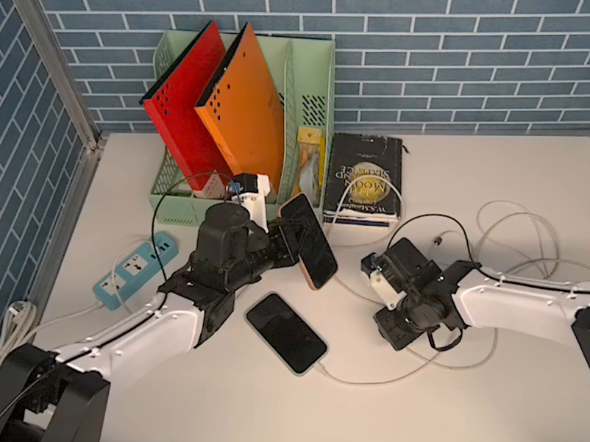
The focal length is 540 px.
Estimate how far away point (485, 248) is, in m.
1.038
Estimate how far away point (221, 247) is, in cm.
65.7
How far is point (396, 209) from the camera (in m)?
1.073
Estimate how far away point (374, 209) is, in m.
1.069
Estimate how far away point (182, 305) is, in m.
0.618
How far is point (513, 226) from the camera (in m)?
1.085
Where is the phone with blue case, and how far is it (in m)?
(297, 346), 0.913 m
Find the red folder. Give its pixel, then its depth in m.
(172, 101), 0.887 m
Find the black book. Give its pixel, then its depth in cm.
(364, 188), 110.2 cm
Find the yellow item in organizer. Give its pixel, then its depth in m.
(311, 179), 1.096 m
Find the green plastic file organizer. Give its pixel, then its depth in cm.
(301, 72), 106.9 cm
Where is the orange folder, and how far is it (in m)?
(235, 104), 0.886 m
